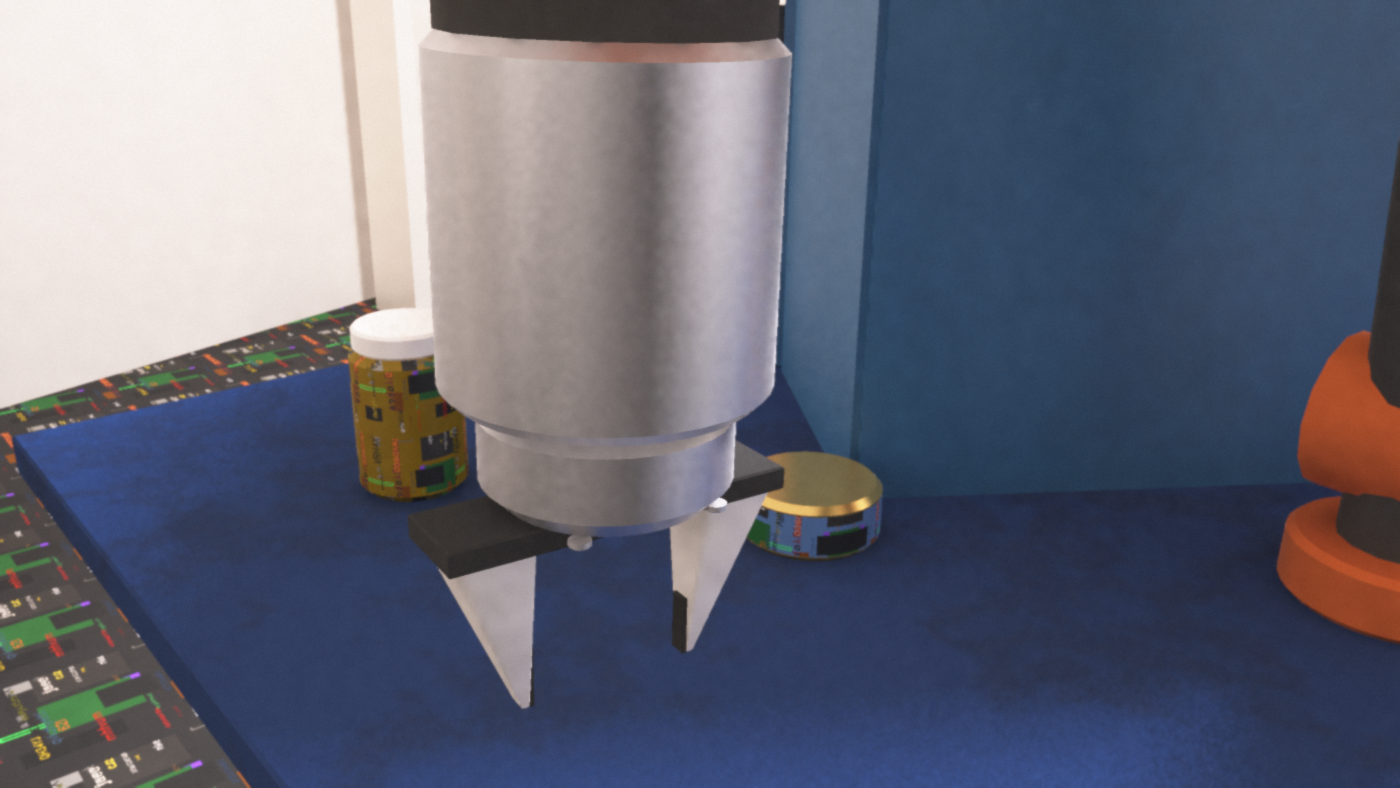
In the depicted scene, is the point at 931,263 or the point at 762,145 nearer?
the point at 762,145

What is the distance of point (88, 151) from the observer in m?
3.10

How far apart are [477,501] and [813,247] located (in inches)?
23.94

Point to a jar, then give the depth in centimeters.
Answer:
(403, 409), 71.1 centimeters

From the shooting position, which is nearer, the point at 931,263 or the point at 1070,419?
the point at 931,263

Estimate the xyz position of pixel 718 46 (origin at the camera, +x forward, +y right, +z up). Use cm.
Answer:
(20.6, 0.3, 6.1)

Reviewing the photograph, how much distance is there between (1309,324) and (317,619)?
0.62 m

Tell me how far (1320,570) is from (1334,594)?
14 millimetres

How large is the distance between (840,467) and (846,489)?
0.03 m

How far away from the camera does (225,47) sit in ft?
11.06

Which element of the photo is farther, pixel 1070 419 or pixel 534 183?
pixel 1070 419

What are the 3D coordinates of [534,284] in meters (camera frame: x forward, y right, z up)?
(0.212, -0.030, 0.020)

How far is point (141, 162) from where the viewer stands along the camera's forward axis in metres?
3.23

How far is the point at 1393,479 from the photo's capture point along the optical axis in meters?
0.59

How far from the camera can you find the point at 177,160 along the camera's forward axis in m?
3.32

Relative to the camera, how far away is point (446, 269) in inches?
8.85

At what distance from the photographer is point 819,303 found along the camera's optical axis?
0.82 m

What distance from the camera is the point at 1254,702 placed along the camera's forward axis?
1.817ft
